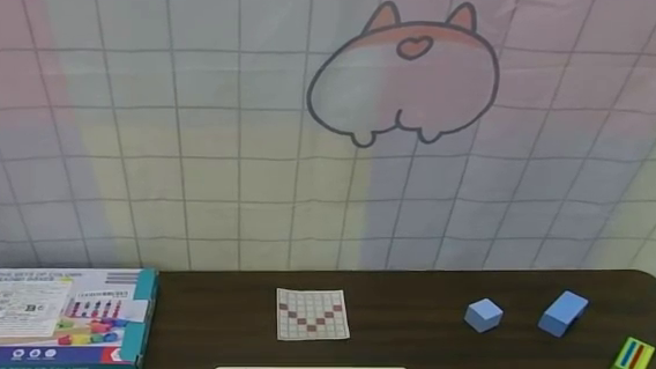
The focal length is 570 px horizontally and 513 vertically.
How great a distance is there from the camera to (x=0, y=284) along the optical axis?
0.702 m

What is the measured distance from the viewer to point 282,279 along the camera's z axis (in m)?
0.789

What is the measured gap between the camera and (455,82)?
2.151 ft

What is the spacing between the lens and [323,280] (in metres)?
0.794

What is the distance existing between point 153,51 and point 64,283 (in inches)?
13.86

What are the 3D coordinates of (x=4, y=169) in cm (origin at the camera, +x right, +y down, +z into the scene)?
(-39.4, -2.0, 67.4)

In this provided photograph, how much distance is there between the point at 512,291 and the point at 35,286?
641mm

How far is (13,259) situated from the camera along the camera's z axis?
30.20 inches

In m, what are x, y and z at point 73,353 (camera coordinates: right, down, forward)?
(-0.289, 0.213, 0.617)

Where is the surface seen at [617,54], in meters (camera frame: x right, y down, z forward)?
(0.297, -0.146, 0.638)

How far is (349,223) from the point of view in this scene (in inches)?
30.34

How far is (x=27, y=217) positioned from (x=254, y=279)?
0.314 m

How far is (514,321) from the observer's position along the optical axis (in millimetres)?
754

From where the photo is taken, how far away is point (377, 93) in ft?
2.132

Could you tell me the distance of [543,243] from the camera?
2.668 feet

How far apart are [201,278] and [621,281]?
1.986 ft

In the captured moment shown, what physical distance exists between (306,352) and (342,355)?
4.4 cm

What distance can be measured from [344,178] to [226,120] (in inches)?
6.57
